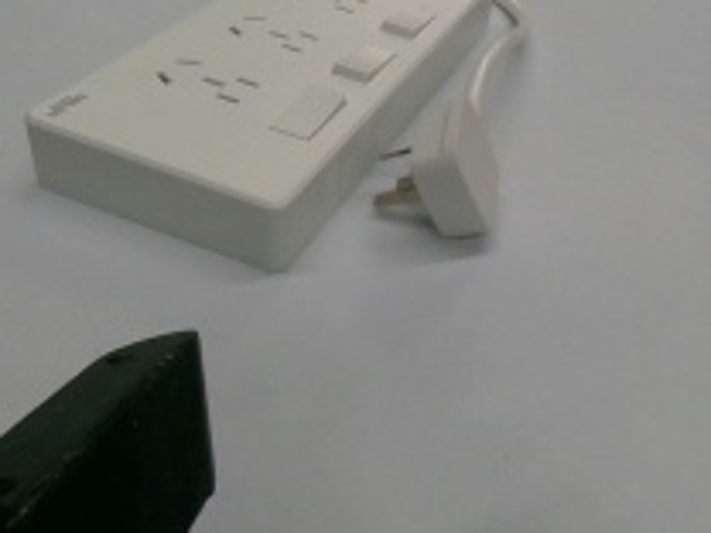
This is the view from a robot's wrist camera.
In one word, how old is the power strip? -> Unknown
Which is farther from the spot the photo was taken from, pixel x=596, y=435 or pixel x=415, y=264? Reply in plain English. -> It's pixel x=415, y=264.
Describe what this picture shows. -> A white power strip with switches lies on a pale surface with its plug beside it, and a dark gripper finger reaches in from the lower left.
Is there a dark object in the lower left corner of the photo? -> Yes, a dark object is in the lower left corner.
